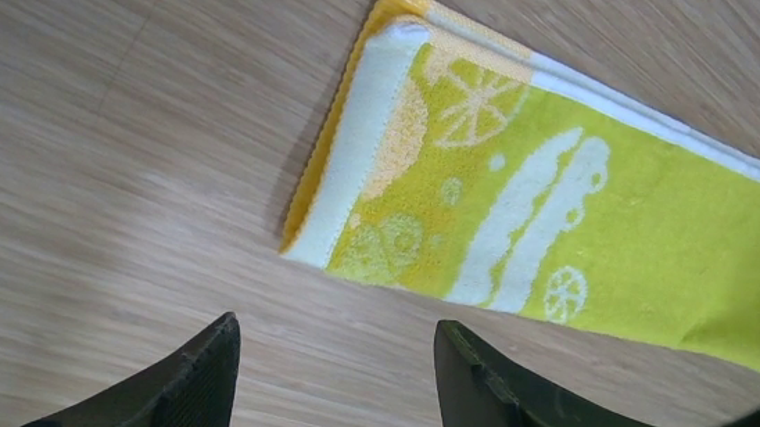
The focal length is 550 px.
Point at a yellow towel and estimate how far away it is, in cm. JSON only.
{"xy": [480, 175], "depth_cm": 25.8}
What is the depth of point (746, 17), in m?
0.268
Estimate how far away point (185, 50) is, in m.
0.200
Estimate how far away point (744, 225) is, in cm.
32.5
